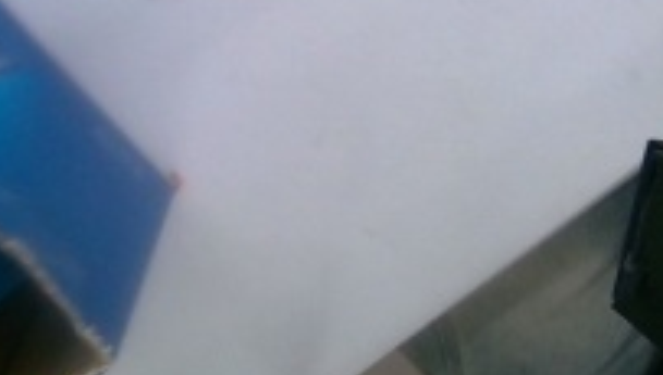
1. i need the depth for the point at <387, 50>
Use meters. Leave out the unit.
0.347
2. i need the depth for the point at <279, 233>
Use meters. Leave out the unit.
0.368
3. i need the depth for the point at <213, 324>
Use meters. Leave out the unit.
0.380
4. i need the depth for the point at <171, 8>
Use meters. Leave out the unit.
0.327
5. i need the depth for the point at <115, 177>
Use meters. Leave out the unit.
0.292
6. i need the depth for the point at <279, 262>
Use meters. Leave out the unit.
0.373
